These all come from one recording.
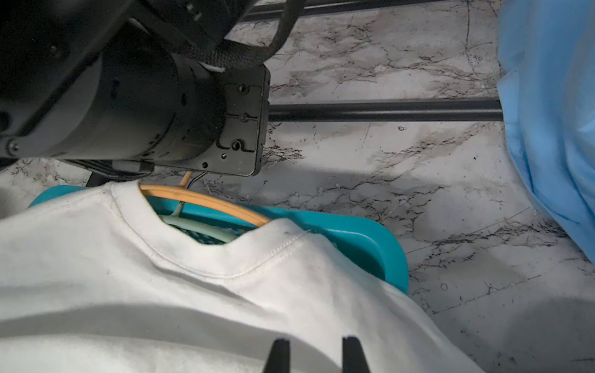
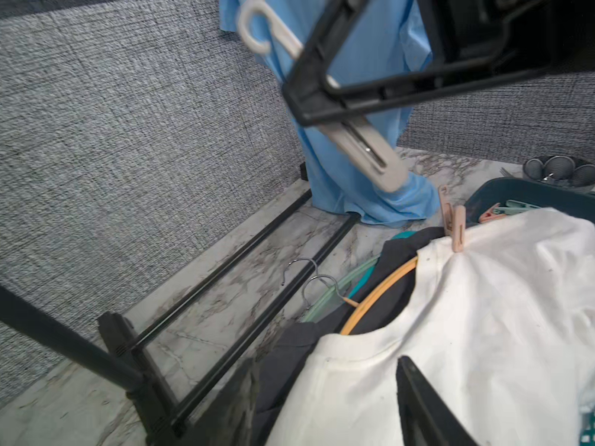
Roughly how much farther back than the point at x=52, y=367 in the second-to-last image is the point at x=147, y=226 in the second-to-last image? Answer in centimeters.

4.9 centimeters.

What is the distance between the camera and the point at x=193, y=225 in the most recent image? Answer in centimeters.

61.3 centimeters.

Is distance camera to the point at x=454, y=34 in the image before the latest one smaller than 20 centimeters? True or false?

False.

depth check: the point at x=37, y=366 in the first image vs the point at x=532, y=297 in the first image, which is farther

The point at x=532, y=297 in the first image.

